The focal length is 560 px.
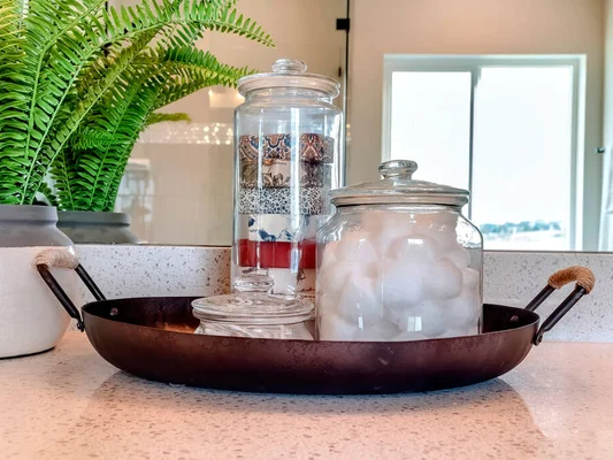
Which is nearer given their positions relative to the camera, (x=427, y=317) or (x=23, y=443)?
(x=23, y=443)

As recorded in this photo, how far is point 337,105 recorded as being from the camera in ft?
3.31

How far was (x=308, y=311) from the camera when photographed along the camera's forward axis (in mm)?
597

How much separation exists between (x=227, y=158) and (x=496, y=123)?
1.65 ft

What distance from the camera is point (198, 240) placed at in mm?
1007

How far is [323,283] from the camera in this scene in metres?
0.59

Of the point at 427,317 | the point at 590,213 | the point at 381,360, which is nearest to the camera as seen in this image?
the point at 381,360

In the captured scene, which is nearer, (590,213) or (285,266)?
(285,266)

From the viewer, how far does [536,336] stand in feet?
1.75

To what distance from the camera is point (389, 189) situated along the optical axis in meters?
0.58

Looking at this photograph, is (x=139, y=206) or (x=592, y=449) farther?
(x=139, y=206)

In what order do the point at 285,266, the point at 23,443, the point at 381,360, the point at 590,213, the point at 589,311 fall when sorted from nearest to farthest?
the point at 23,443 < the point at 381,360 < the point at 285,266 < the point at 589,311 < the point at 590,213

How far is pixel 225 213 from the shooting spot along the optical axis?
1020 millimetres

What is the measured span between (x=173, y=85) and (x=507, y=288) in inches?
25.9

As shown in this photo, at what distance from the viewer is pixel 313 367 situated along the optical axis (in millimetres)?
451

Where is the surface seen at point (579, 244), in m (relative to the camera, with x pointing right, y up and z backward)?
(0.47, -0.03, -0.96)

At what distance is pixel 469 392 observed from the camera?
0.52m

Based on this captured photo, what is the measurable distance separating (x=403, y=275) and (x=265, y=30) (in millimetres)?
665

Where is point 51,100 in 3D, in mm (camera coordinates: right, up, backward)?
(-321, 162, -699)

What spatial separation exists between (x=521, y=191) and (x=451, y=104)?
0.20 m

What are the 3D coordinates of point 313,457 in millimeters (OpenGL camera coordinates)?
(4, -146, -358)

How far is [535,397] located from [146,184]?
787 mm

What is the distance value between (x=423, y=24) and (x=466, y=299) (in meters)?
0.64
